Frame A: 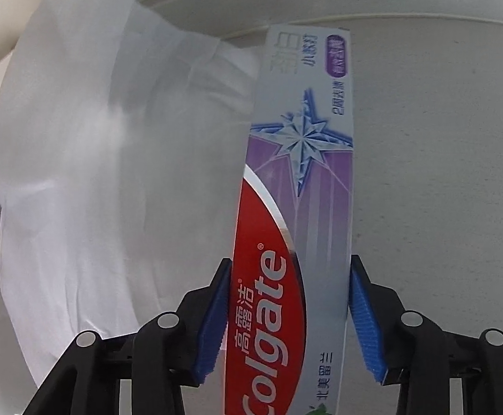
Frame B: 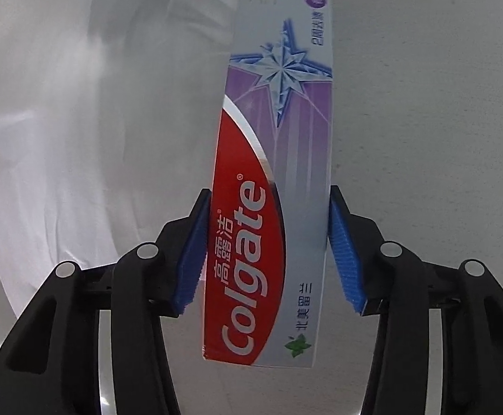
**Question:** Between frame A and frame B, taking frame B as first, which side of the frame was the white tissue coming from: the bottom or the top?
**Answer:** the top

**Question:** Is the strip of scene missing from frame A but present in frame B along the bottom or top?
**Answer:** bottom

